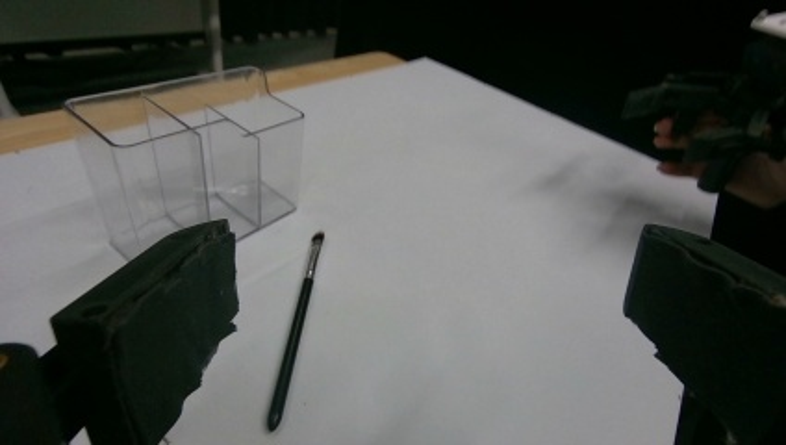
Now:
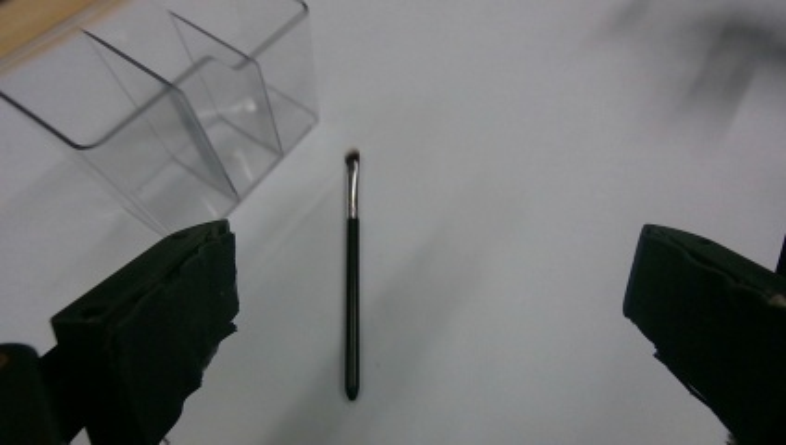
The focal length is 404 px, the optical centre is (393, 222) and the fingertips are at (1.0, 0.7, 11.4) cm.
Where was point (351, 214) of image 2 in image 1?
[307, 276]
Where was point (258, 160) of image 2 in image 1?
[239, 227]
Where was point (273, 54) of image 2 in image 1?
[271, 138]
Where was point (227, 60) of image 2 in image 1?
[237, 127]
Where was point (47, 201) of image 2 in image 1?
[44, 228]
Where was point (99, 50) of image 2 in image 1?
[146, 107]
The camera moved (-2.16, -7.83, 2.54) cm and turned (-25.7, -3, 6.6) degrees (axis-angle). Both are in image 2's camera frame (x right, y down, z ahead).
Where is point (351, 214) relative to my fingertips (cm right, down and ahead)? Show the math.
In image 1: (307, 276)
Lens distortion: small
With the camera's turn undone = (307, 276) rotated by (25.7, 3, -6.6) degrees = (323, 100)
Disparity in y = 100 - 214 = -114 px
Pixels from centre = 100 - 222 = -122 px
Depth = (focal length · move down - pixels from centre · move ahead) / disparity = (404 · (-7.83) - (-122) · 2.54) / (-114) = (-3163.32 - (-309.88)) / (-114) = -2853.44 / (-114) = 25.0 cm
Right of the camera = (x - centre x) · depth / focal length = (351 - 393) · 25.0 / 404 = -2.6 cm
Down from the camera = (y - centre y) · depth / focal length = (214 - 222) · 25.0 / 404 = -0.5 cm
From the fingertips = (right, down, depth) - fingertips = (-2.6, -0.5, 25.0) - (1.0, 0.7, 11.4) = (-3.6, -1.2, 13.6) cm
Would closing now pinch that exact spot? no
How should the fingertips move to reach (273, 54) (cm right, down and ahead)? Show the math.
In image 1: (271, 138)
Lens distortion: small
With the camera's turn undone = (271, 138) rotated by (25.7, 3, -6.6) degrees = (248, -65)
Disparity in y = -65 - 54 = -119 px
Pixels from centre = -65 - 222 = -287 px
Depth = (focal length · move down - pixels from centre · move ahead) / disparity = (404 · (-7.83) - (-287) · 2.54) / (-119) = (-3163.32 - (-728.98)) / (-119) = -2434.34 / (-119) = 20.5 cm
Right of the camera = (x - centre x) · depth / focal length = (273 - 393) · 20.5 / 404 = -6.1 cm
Down from the camera = (y - centre y) · depth / focal length = (54 - 222) · 20.5 / 404 = -8.5 cm
From the fingertips = (right, down, depth) - fingertips = (-6.1, -8.5, 20.5) - (1.0, 0.7, 11.4) = (-7.1, -9.2, 9.1) cm
Would closing now pinch that exact spot? no
